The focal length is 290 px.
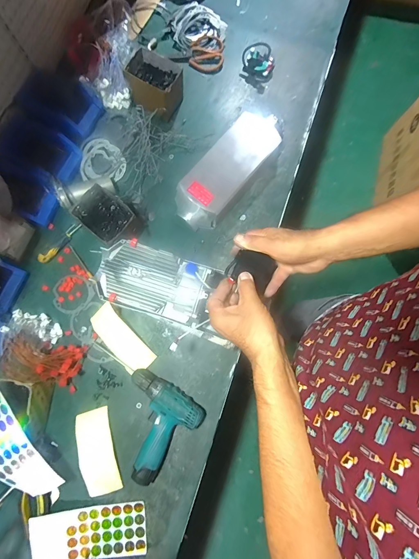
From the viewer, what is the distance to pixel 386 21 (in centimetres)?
175.8

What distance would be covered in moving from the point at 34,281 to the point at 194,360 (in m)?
0.47

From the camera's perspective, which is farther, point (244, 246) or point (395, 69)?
point (395, 69)

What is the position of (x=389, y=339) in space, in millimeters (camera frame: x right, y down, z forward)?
(165, 54, 261)

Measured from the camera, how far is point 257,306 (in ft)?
1.28

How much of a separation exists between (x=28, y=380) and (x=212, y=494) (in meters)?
1.21

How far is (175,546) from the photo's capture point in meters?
0.63

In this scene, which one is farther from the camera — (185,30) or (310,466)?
(185,30)

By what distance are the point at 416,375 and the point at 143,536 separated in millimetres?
718

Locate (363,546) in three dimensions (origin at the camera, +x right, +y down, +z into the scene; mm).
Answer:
(118, 203, 217)

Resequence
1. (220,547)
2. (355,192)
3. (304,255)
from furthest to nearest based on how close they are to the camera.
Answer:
(355,192) → (220,547) → (304,255)

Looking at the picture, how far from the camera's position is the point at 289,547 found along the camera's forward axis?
0.28 metres

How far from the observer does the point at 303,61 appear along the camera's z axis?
0.86m

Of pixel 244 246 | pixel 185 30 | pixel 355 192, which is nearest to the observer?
pixel 244 246

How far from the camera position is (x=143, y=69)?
2.521 feet

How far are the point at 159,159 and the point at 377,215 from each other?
0.60 meters

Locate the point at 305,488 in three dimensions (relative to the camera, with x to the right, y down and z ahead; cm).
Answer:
(9.9, 21.7, 29.7)

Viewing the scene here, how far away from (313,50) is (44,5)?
75.5cm

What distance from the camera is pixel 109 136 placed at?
30.58 inches

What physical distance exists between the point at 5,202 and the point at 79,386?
450 millimetres

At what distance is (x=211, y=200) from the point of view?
703mm

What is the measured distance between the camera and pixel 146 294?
554 mm

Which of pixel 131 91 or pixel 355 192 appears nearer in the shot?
pixel 131 91
